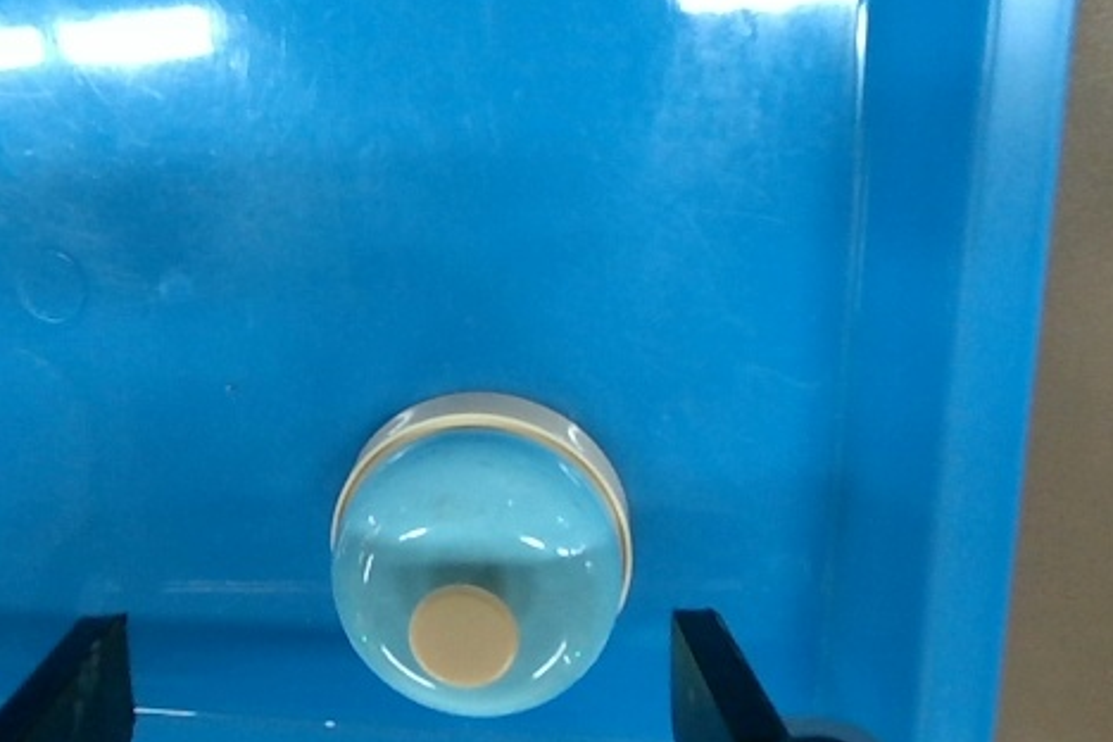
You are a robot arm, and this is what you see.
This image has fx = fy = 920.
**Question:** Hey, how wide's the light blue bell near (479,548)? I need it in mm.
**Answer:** Approx. 60 mm

